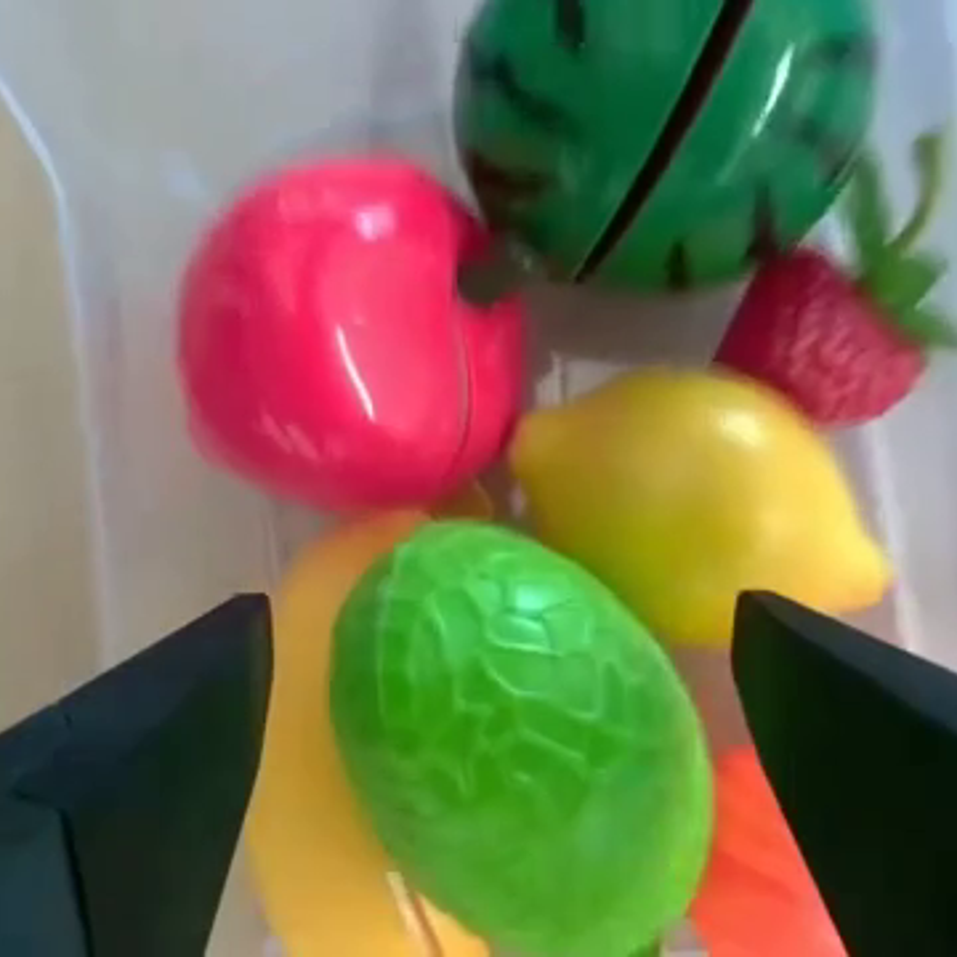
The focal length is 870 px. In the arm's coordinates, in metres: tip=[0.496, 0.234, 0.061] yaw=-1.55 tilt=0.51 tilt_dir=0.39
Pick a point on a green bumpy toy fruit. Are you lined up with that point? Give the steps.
Green bumpy toy fruit: pixel (517, 732)
Going straight down, the gripper lands at: (507, 627)
Error right in the image ≈ 0.002 m
Error up in the image ≈ -0.012 m
Image right, in the arm's axes = (cos(yaw), sin(yaw)) = (cos(-1.55), sin(-1.55)) = (0.021, -1.000)
Image up, in the arm's axes = (-sin(yaw), cos(yaw)) = (1.000, 0.021)
Move = error right * image right + error up * image up = 0.002 * (0.021, -1.000) + (-0.012) * (1.000, 0.021) = (-0.012, -0.002) m
Goal = tip + move = (0.496, 0.234) + (-0.012, -0.002) = (0.484, 0.232) m
Length of the move = sqrt((-0.012)^2 + (-0.002)^2) = 0.012 m
Lined up (within 0.02 m)? 0.012 < 0.02, so yes
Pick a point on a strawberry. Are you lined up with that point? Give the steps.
Strawberry: pixel (836, 330)
Going straight down, the gripper lands at: (507, 627)
Error right in the image ≈ 0.049 m
Error up in the image ≈ 0.045 m
Image right, in the arm's axes = (cos(yaw), sin(yaw)) = (cos(-1.55), sin(-1.55)) = (0.021, -1.000)
Image up, in the arm's axes = (-sin(yaw), cos(yaw)) = (1.000, 0.021)
Move = error right * image right + error up * image up = 0.049 * (0.021, -1.000) + 0.045 * (1.000, 0.021) = (0.046, -0.048) m
Goal = tip + move = (0.496, 0.234) + (0.046, -0.048) = (0.542, 0.186) m
Length of the move = sqrt(0.046^2 + (-0.048)^2) = 0.066 m
Lined up (within 0.02 m)? 0.066 >= 0.02, so no
